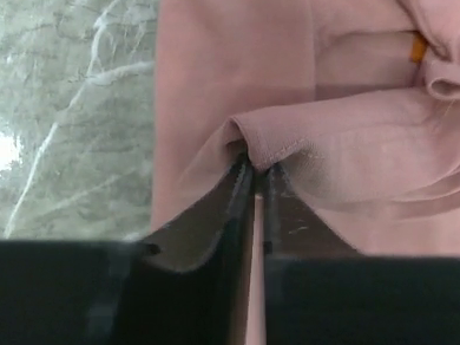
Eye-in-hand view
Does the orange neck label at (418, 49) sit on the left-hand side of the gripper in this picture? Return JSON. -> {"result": false}
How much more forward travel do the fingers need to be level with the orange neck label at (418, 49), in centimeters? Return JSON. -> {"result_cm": 8.6}
